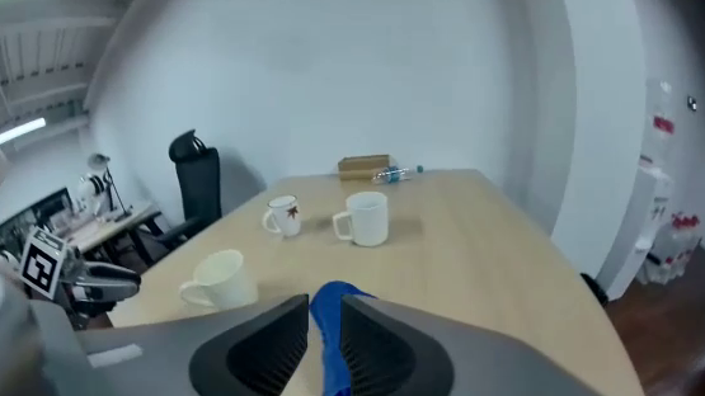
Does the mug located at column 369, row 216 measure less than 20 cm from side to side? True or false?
true
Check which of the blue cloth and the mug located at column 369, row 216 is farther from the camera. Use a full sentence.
Between the blue cloth and the mug located at column 369, row 216, the more distant from the lens is the mug.
